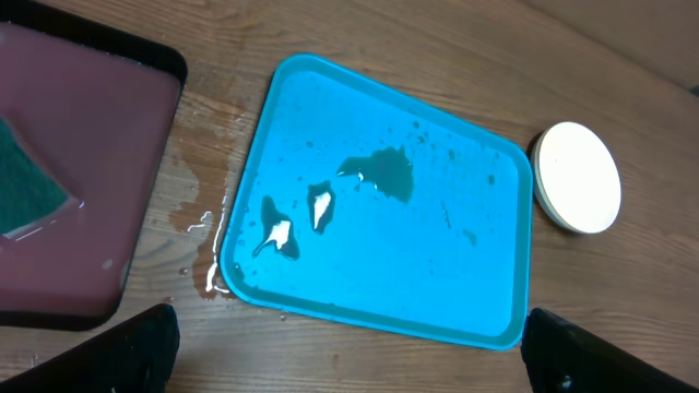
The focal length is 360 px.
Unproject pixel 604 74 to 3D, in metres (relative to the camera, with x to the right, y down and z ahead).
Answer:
(0.514, -0.248, 0.710)

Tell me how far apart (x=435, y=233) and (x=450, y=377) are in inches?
7.10

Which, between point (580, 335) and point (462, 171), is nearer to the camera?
point (580, 335)

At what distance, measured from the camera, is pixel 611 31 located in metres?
0.69

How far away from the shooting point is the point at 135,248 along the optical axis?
1.108ft

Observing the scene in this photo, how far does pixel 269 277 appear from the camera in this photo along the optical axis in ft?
1.24

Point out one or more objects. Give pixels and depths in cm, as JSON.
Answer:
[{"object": "green sponge", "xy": [27, 186], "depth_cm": 28.9}]

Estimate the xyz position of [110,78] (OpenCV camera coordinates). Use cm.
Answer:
(-24.2, -12.1, 35.5)

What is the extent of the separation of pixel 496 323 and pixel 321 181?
1.004 ft

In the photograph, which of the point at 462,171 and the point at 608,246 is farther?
the point at 608,246

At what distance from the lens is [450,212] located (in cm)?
48.7

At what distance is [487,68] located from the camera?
0.58 m

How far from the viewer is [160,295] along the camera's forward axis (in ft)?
1.11

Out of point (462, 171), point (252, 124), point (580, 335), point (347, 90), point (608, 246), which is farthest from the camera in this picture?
point (608, 246)

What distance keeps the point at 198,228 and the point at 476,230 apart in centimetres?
35.9

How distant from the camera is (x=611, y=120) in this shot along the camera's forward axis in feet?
2.26

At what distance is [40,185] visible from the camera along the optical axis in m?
0.29

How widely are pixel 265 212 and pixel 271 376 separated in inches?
6.68
